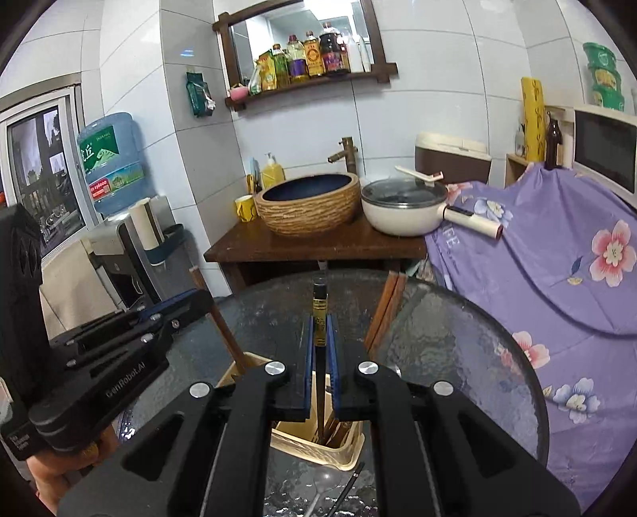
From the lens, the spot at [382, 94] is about 84.4 centimetres away.
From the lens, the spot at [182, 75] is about 66.6 centimetres away.
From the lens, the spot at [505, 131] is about 75.8 centimetres away.
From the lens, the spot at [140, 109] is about 66.6 centimetres away.
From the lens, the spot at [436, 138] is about 72.5 centimetres away.
